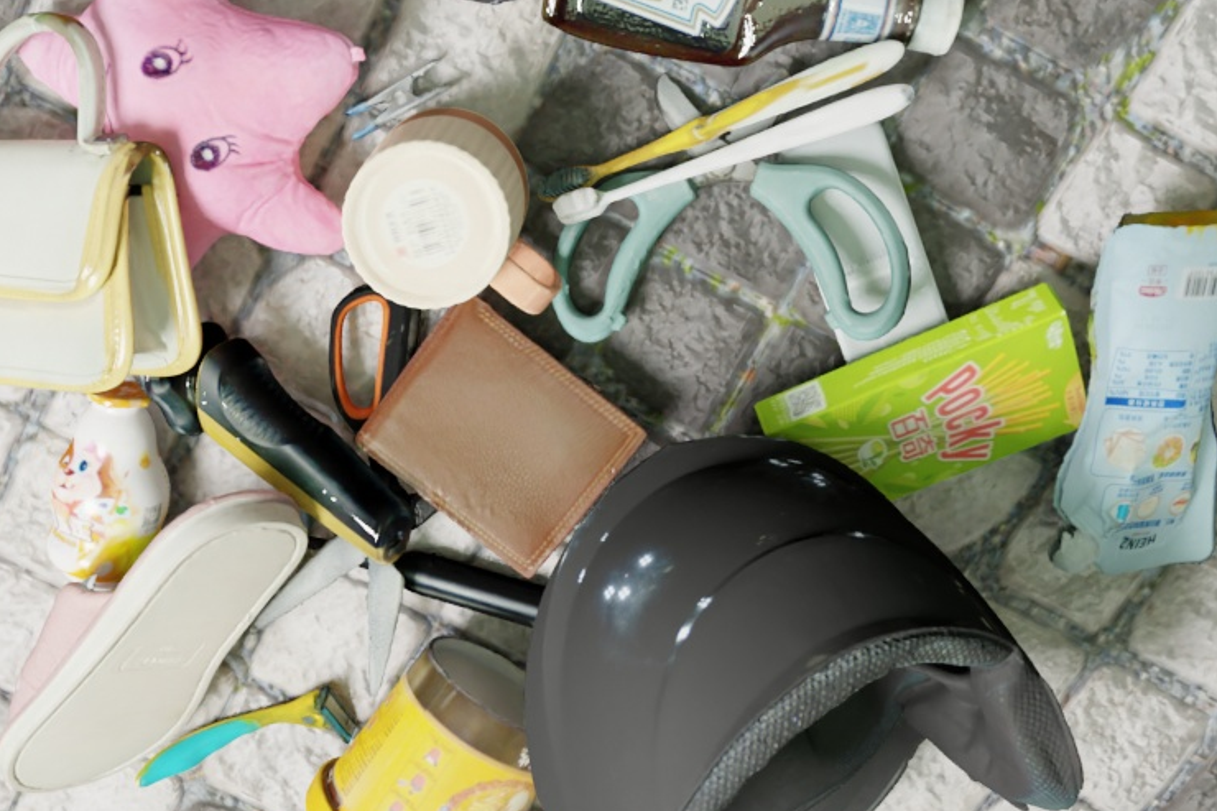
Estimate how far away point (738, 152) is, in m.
0.722
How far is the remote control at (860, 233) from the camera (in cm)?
76.6
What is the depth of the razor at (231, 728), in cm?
87.8
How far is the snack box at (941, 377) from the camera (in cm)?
77.2
